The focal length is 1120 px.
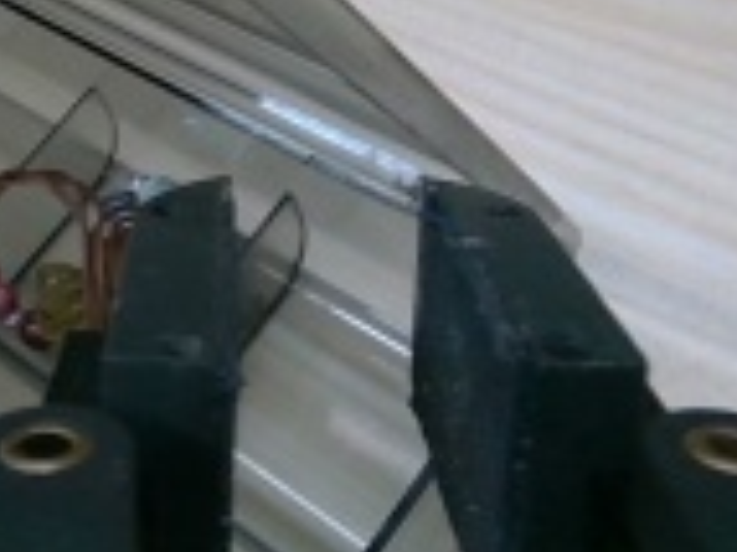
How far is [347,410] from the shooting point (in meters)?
0.231

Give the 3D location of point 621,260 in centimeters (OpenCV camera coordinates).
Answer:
(5.1, -0.4, 23.8)

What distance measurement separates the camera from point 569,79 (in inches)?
10.25

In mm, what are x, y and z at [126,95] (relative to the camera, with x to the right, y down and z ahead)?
(-56, -42, 251)

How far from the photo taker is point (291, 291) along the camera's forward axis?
0.802ft

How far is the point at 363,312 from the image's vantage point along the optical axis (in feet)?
0.788

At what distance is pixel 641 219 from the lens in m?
0.241

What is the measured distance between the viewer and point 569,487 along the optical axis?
7.4 centimetres

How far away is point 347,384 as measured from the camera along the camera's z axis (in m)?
0.234

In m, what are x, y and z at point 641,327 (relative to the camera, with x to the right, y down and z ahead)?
(0.053, 0.010, 0.230)

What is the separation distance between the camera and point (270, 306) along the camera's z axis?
0.243m

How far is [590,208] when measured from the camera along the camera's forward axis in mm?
244
